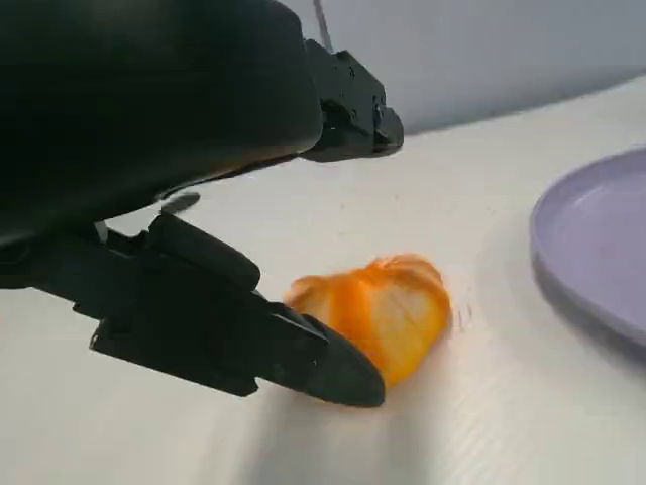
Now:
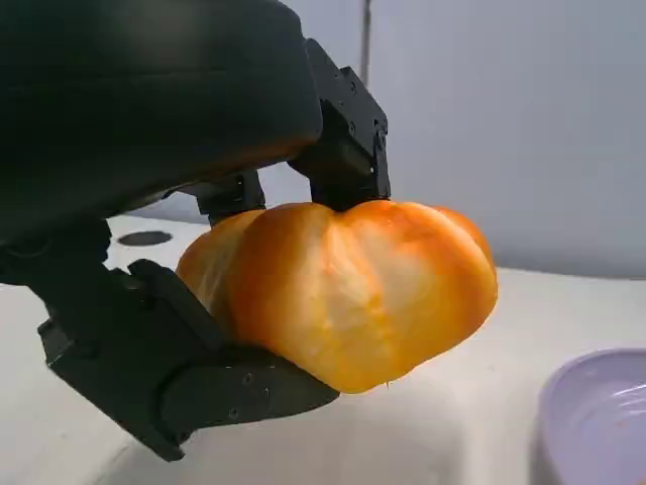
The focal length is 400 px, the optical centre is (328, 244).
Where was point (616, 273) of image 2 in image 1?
[596, 93]
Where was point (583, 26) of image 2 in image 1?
out of view
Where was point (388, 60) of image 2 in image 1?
out of view
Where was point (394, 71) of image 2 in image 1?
out of view
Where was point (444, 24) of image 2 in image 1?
out of view
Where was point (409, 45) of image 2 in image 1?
out of view
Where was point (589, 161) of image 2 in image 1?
out of view
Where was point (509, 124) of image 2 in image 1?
out of view
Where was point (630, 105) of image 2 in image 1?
out of view
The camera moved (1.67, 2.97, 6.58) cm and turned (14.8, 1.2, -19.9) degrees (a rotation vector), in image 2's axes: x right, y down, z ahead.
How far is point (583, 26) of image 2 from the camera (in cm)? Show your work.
Match in image 1: out of view, so can't triangulate
Depth ≈ 37.0 cm
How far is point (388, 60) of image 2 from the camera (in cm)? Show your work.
Match in image 1: out of view, so can't triangulate
Depth ≈ 42.8 cm
